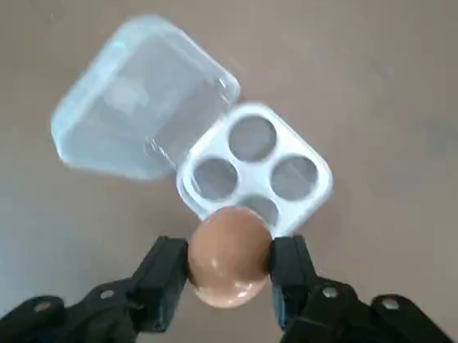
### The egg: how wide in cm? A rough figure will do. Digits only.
3

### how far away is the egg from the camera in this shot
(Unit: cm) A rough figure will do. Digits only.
13

